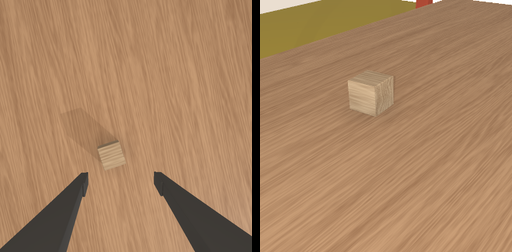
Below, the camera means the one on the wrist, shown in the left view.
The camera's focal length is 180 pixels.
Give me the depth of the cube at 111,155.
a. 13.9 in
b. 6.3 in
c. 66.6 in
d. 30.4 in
a
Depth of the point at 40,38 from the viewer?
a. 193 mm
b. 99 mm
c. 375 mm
c
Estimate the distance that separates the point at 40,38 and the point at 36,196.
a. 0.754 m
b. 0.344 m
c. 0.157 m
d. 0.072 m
b
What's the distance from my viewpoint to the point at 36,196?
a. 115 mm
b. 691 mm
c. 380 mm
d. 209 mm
c
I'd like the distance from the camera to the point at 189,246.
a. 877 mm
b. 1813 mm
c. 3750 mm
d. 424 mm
d
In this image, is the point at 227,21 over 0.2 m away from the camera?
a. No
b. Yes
b
